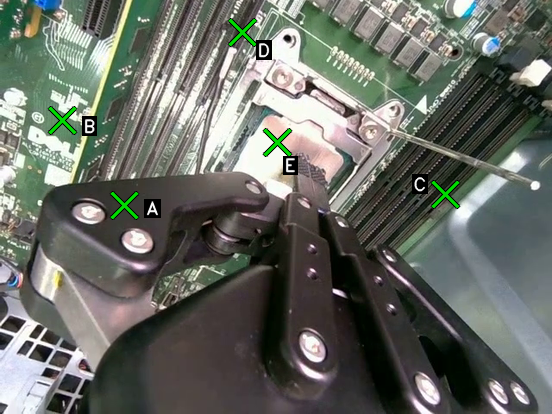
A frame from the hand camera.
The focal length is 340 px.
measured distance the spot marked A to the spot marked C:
6.1 in.
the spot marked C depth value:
6.8 in.
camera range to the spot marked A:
3.0 in.
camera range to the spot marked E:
6.1 in.
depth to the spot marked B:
6.2 in.
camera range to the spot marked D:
5.3 in.
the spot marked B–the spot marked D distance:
3.7 in.
